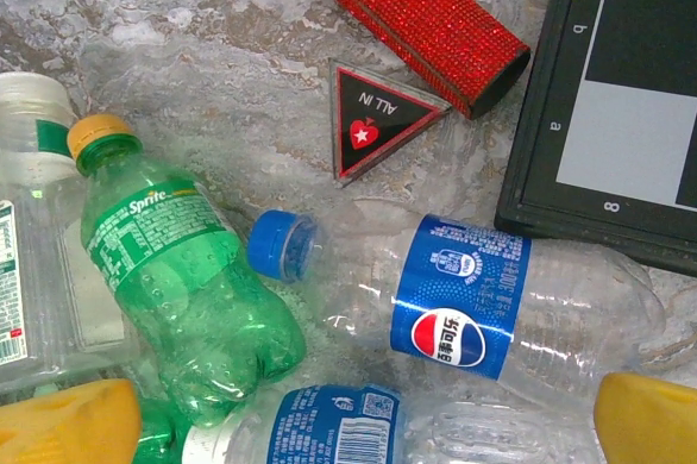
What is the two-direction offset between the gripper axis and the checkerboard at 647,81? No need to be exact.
It's 10 cm to the right and 5 cm up.

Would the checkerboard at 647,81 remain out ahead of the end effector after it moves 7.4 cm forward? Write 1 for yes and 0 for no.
1

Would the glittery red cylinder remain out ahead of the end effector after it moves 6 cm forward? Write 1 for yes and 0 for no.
1

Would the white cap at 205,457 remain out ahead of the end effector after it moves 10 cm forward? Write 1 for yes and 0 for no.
0

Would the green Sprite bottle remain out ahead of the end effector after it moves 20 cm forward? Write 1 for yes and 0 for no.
0

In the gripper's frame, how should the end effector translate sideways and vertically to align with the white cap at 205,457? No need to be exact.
To line the gripper up with the white cap at 205,457 in its own frame, it should move 7 cm to the left and 10 cm down.

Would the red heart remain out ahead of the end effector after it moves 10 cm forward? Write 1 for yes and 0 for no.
1

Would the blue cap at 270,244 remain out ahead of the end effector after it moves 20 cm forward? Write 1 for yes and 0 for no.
0

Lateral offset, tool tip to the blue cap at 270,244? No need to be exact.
Roughly 4 cm to the left.

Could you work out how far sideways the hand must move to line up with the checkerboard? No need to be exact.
Looks like 10 cm to the right.

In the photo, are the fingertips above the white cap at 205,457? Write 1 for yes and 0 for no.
1.

